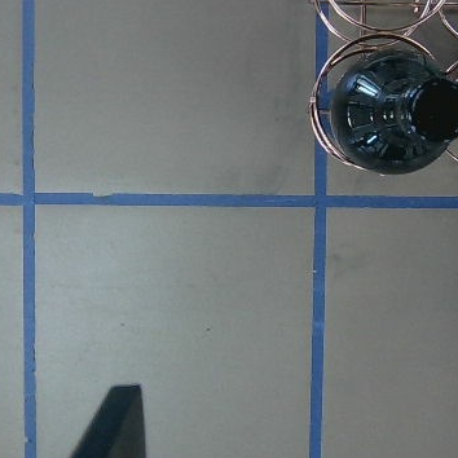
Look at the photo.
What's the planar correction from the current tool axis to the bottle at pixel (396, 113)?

0.040 m to the right; 0.076 m up.

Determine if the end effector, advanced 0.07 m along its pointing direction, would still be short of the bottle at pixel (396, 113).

Yep.

